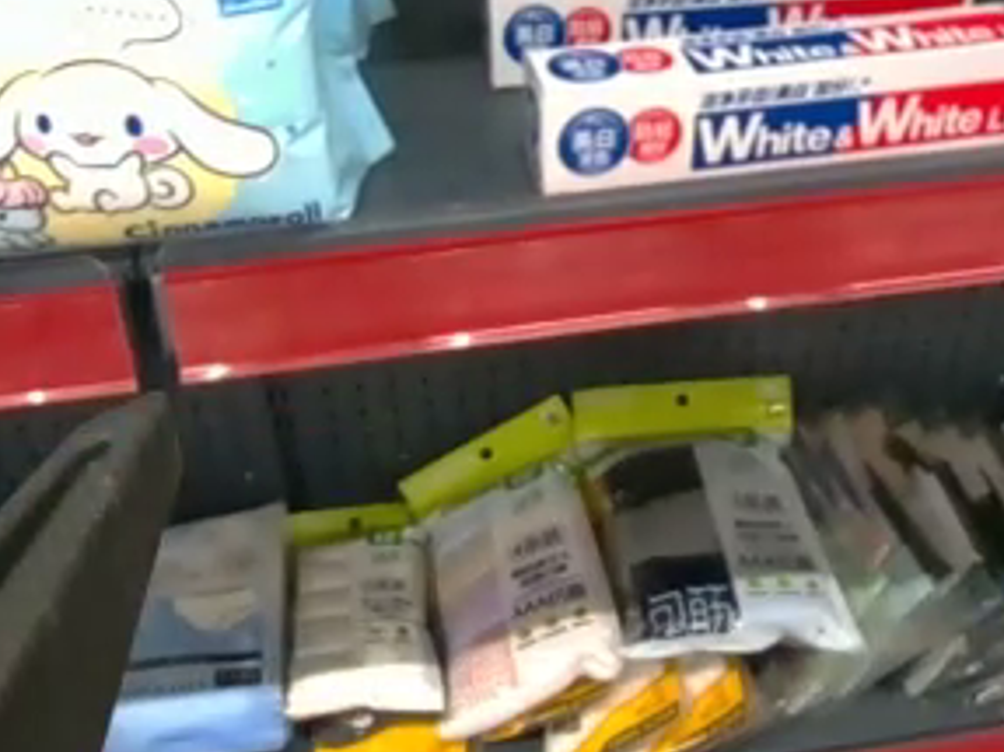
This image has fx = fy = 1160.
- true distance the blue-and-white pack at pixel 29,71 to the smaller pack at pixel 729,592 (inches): 18.1
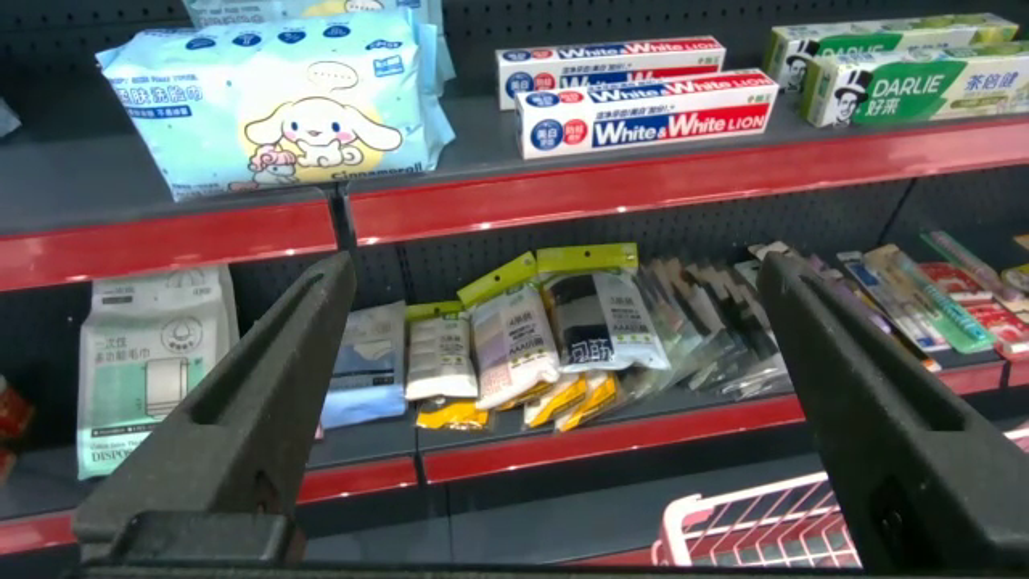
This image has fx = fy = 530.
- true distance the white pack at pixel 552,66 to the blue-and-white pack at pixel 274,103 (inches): 9.3
